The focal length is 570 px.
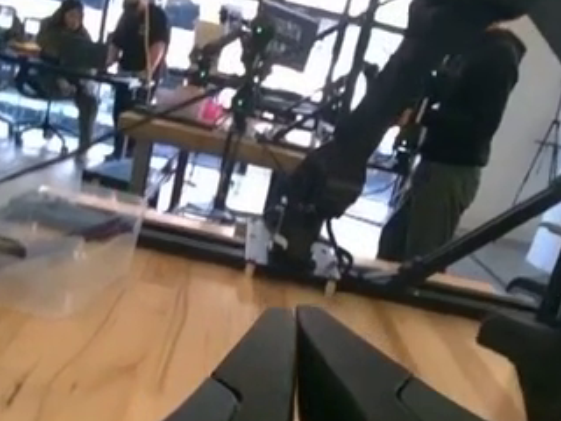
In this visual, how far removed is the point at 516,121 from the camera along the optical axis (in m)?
4.054

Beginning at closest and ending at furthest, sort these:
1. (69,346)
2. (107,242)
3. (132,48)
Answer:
(69,346), (107,242), (132,48)

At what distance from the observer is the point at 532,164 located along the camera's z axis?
4.104 metres

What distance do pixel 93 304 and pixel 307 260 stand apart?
0.299 metres

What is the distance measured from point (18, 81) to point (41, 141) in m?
0.397

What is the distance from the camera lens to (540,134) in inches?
160.27

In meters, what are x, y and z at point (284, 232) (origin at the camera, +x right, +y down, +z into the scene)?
(0.005, 0.029, 0.752)

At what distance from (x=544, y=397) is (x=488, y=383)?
172 millimetres

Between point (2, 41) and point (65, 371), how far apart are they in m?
3.632

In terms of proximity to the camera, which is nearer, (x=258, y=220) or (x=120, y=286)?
(x=120, y=286)

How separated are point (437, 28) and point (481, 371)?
360 millimetres

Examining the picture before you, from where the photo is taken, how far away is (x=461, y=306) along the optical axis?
2.521 feet

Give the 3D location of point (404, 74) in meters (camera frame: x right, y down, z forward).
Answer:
(0.131, -0.145, 0.624)

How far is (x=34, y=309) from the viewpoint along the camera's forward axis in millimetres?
500

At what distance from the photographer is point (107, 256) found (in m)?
0.569

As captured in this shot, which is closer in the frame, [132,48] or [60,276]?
[60,276]

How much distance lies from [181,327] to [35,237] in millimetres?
162

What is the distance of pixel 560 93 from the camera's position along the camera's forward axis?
4.037 meters

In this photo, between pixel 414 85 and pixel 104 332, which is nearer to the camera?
pixel 104 332

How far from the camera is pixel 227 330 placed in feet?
1.853

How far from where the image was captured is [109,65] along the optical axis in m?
3.572

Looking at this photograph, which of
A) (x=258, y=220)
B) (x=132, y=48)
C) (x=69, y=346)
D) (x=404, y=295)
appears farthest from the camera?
(x=132, y=48)

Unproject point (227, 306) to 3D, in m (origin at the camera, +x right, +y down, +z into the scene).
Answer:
(-0.060, 0.106, 0.622)
